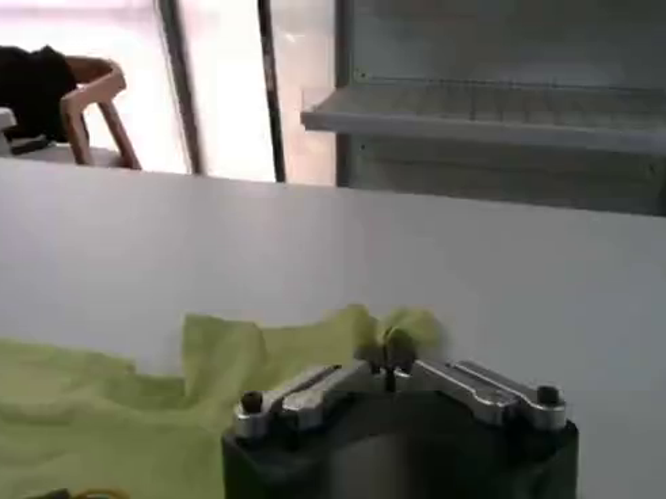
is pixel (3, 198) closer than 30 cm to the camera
No
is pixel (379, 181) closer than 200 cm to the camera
Yes
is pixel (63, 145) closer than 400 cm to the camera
Yes
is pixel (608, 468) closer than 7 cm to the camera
No
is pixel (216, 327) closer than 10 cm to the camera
No
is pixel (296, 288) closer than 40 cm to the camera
Yes
